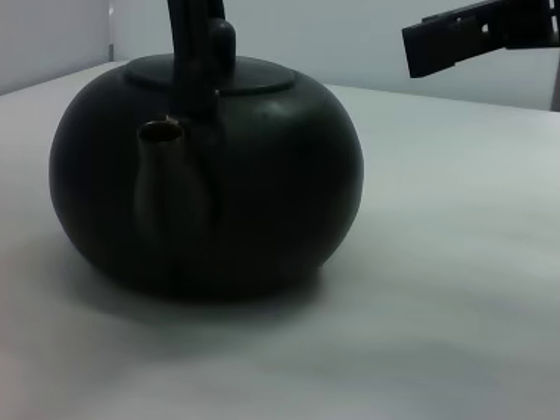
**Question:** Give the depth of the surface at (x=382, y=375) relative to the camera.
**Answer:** Roughly 12.7 inches.

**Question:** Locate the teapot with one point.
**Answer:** (x=204, y=183)

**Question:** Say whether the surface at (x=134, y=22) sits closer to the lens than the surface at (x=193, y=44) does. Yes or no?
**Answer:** No.

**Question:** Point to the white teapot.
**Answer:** I can't see the white teapot here.

